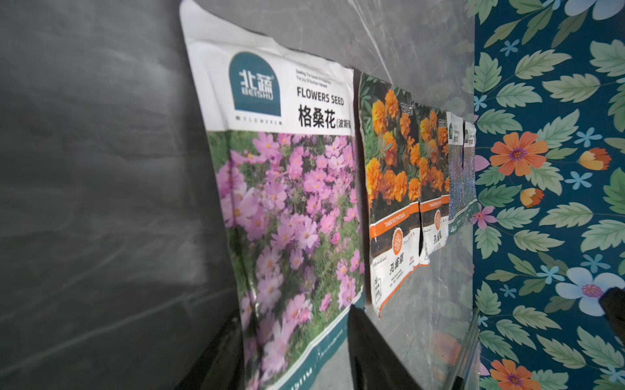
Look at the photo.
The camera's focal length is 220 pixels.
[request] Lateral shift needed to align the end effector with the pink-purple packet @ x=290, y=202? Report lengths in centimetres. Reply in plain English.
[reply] Roughly 0.6 centimeters to the left for the pink-purple packet @ x=290, y=202.
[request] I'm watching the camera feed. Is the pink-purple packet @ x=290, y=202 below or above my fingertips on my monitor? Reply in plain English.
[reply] In the shot, the pink-purple packet @ x=290, y=202 is above the fingertips.
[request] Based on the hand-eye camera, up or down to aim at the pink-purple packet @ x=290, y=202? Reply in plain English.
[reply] I'd say up.
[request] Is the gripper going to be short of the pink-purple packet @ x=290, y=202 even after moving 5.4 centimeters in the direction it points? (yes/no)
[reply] no
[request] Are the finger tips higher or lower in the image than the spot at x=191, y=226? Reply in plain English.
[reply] The finger tips are lower in the image.
